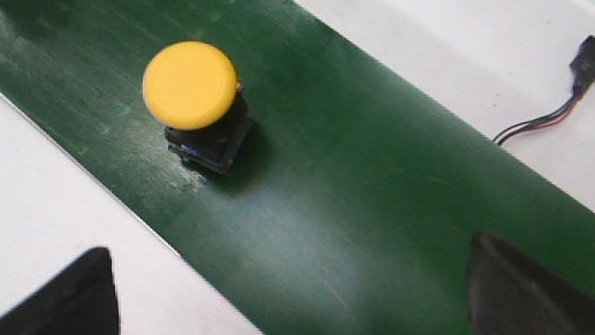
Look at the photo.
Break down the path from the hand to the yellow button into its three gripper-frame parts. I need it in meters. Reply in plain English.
To bring the fingertips to the yellow button, the gripper must move 0.042 m left, 0.010 m up and 0.121 m forward.
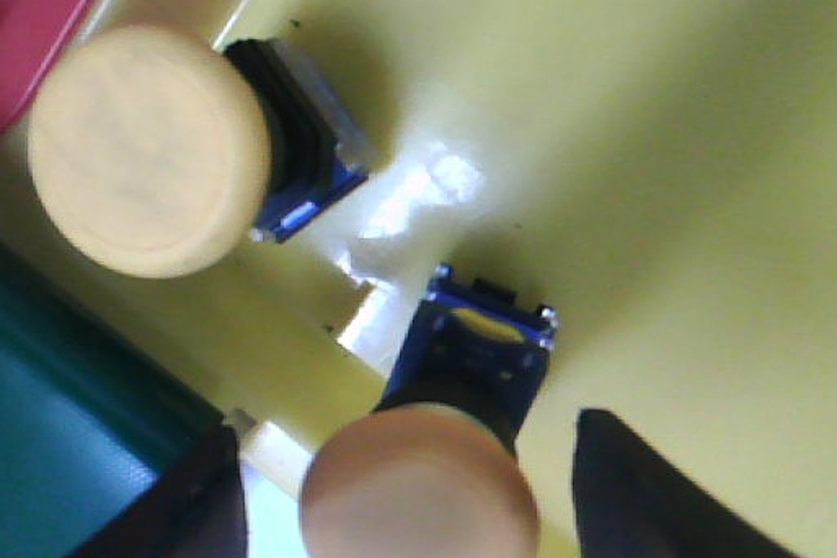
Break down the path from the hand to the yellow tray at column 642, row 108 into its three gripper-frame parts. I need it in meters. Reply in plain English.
To bring the fingertips to the yellow tray, the gripper must move 0.051 m right, 0.040 m up and 0.084 m forward.
